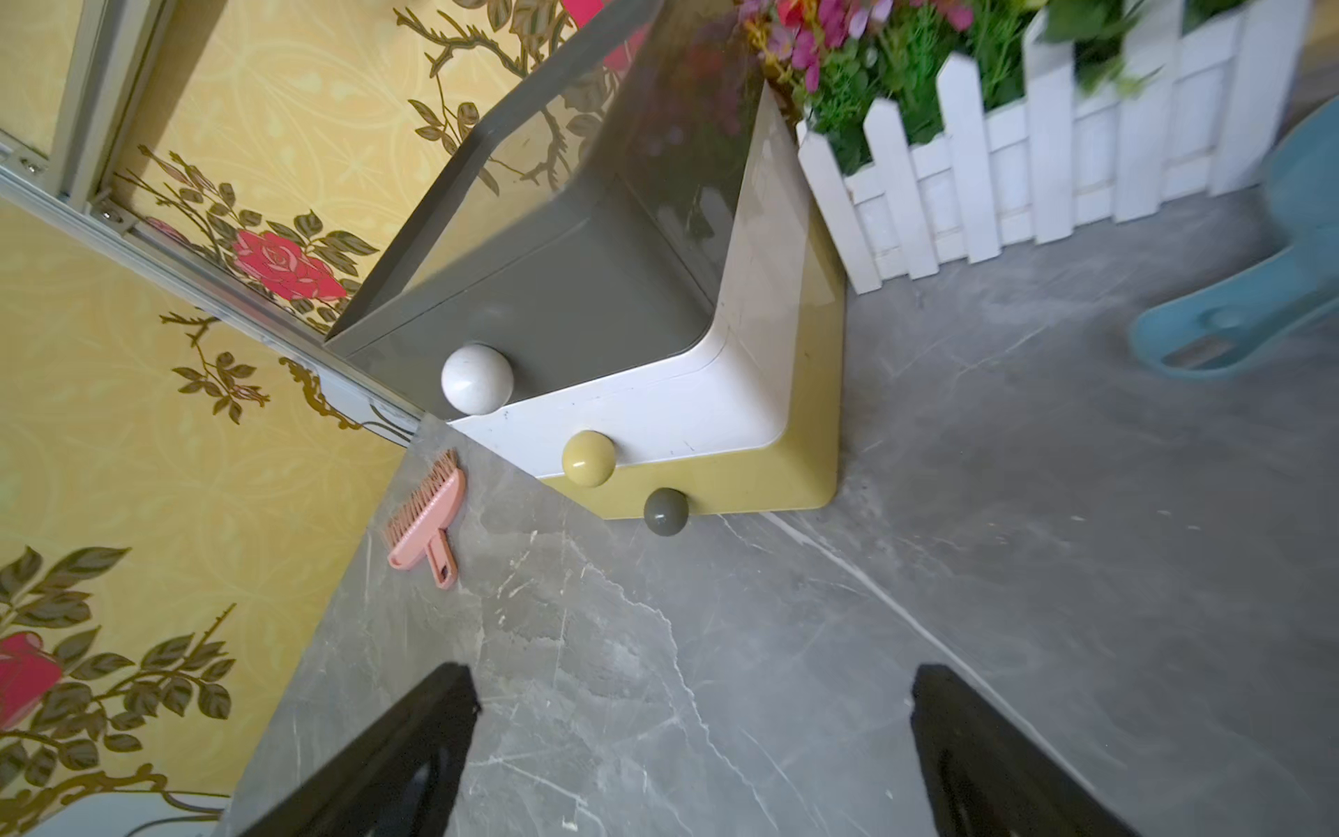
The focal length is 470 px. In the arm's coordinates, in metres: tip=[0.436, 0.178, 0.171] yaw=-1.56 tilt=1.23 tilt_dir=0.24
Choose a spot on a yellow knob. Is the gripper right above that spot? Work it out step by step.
Yellow knob: pixel (588, 457)
Spot straight below the gripper: (899, 771)
Offset right in the picture ≈ -0.094 m
Offset up in the picture ≈ 0.121 m
Picture right, in the arm's axes = (cos(yaw), sin(yaw)) = (cos(-1.56), sin(-1.56)) = (0.011, -1.000)
Picture up, in the arm's axes = (-sin(yaw), cos(yaw)) = (1.000, 0.011)
Move = offset right * picture right + offset up * picture up = -0.094 * (0.011, -1.000) + 0.121 * (1.000, 0.011) = (0.120, 0.095) m
Goal = tip + move = (0.436, 0.178) + (0.120, 0.095) = (0.556, 0.273) m
Distance to move = sqrt(0.120^2 + 0.095^2) = 0.153 m
Lined up (within 0.02 m)? 0.153 >= 0.02, so no
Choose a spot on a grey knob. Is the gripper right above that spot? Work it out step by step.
Grey knob: pixel (664, 512)
Spot straight below the gripper: (899, 771)
Offset right in the picture ≈ -0.093 m
Offset up in the picture ≈ 0.123 m
Picture right, in the arm's axes = (cos(yaw), sin(yaw)) = (cos(-1.56), sin(-1.56)) = (0.011, -1.000)
Picture up, in the arm's axes = (-sin(yaw), cos(yaw)) = (1.000, 0.011)
Move = offset right * picture right + offset up * picture up = -0.093 * (0.011, -1.000) + 0.123 * (1.000, 0.011) = (0.122, 0.094) m
Goal = tip + move = (0.436, 0.178) + (0.122, 0.094) = (0.558, 0.272) m
Distance to move = sqrt(0.122^2 + 0.094^2) = 0.154 m
Lined up (within 0.02 m)? 0.154 >= 0.02, so no
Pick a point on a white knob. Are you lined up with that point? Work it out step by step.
White knob: pixel (476, 379)
Spot straight below the gripper: (899, 771)
Offset right in the picture ≈ -0.094 m
Offset up in the picture ≈ 0.116 m
Picture right, in the arm's axes = (cos(yaw), sin(yaw)) = (cos(-1.56), sin(-1.56)) = (0.011, -1.000)
Picture up, in the arm's axes = (-sin(yaw), cos(yaw)) = (1.000, 0.011)
Move = offset right * picture right + offset up * picture up = -0.094 * (0.011, -1.000) + 0.116 * (1.000, 0.011) = (0.115, 0.095) m
Goal = tip + move = (0.436, 0.178) + (0.115, 0.095) = (0.551, 0.273) m
Distance to move = sqrt(0.115^2 + 0.095^2) = 0.149 m
Lined up (within 0.02 m)? 0.149 >= 0.02, so no
